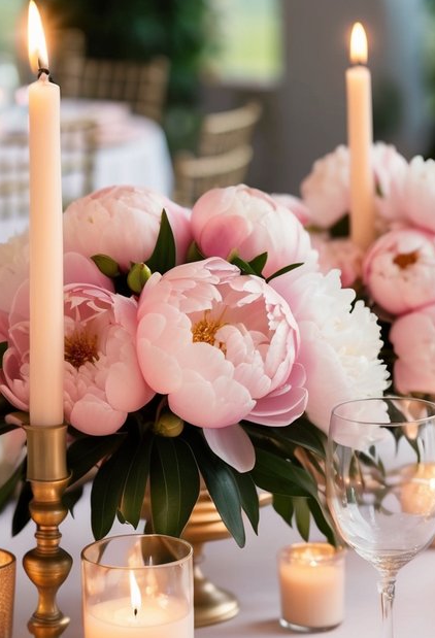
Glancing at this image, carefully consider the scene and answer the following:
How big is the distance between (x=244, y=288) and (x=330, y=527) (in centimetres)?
22

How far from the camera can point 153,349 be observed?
3.30 ft

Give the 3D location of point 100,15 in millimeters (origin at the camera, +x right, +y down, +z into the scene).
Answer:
(-589, -1522, 7064)

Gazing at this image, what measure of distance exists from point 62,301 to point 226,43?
22.9ft

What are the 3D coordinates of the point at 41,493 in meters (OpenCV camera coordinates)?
(-0.12, 0.12, 1.01)

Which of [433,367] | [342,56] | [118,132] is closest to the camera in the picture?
[433,367]

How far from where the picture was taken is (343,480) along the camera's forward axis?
98 centimetres

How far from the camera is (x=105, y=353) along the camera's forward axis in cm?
103

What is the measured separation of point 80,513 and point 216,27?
21.1 ft

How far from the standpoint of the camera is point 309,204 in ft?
4.80

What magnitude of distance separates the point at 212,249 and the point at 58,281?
0.19 m

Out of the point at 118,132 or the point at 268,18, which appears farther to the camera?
the point at 268,18

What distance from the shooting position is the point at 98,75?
5949 millimetres

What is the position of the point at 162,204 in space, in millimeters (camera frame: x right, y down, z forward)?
(-44, -92, 1137)

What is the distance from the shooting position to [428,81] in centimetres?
694

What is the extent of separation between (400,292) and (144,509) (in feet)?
1.02

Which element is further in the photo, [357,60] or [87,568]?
[357,60]

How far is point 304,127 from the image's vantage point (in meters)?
7.18

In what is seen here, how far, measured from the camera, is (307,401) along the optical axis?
1.08m

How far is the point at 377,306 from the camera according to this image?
4.35 feet

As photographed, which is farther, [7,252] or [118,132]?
[118,132]

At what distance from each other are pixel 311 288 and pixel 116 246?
6.1 inches

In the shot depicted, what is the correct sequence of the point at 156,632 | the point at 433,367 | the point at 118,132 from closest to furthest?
the point at 156,632, the point at 433,367, the point at 118,132
